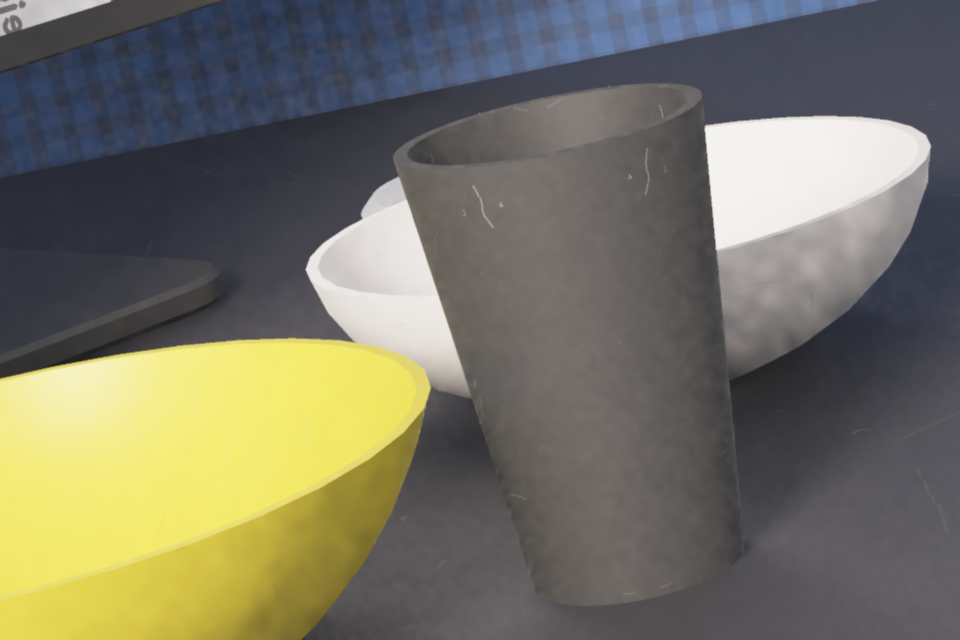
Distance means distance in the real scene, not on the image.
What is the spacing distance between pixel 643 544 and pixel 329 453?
3.40 inches

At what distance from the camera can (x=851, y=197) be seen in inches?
36.98

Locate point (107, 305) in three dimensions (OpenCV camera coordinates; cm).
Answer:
(-11.5, -0.4, 107.8)

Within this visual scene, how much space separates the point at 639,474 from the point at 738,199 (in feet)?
0.841

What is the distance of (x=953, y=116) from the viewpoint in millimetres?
1139

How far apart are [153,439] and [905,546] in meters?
0.185

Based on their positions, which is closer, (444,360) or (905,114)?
(444,360)

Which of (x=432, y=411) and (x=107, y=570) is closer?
(x=107, y=570)

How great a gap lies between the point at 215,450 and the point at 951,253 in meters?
0.254

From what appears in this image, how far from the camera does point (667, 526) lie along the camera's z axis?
2.391ft

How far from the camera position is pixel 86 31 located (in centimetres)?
115.0

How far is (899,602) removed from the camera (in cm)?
69.8

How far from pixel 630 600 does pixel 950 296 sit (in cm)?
21.8

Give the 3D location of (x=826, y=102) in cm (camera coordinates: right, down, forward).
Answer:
(12.0, -7.5, 120.6)

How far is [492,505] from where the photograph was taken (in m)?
0.822

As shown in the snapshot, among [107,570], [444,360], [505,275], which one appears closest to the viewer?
[107,570]

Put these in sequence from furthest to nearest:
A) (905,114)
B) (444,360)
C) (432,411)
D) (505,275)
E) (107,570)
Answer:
(905,114) → (432,411) → (444,360) → (505,275) → (107,570)

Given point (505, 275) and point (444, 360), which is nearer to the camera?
point (505, 275)

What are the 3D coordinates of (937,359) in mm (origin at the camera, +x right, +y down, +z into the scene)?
(113, 10, 864)

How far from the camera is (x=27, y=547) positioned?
2.644 ft

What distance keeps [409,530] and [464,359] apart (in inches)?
3.68

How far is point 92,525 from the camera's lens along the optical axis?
807mm

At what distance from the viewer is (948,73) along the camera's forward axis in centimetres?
121.0
